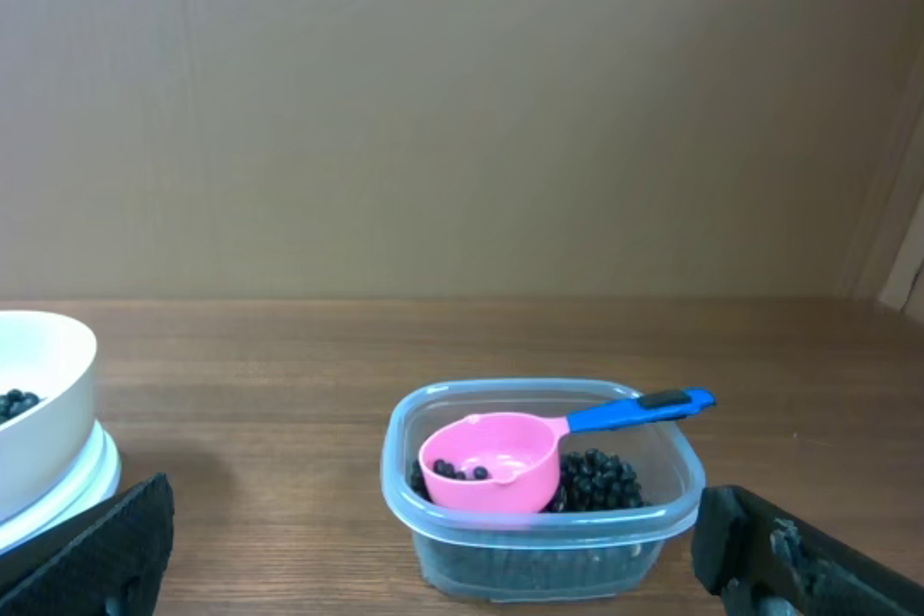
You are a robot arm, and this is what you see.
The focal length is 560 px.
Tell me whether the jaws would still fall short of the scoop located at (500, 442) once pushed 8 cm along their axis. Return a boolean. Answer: true
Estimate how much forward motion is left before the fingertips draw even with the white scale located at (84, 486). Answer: about 17.1 cm
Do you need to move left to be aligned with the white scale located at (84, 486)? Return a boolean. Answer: true
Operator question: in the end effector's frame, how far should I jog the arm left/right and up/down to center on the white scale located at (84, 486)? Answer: left: 20.6 cm, down: 15.4 cm
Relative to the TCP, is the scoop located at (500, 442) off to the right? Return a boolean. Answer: true
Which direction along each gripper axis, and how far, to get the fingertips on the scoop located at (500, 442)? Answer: right: 3.1 cm, down: 12.7 cm, forward: 18.0 cm
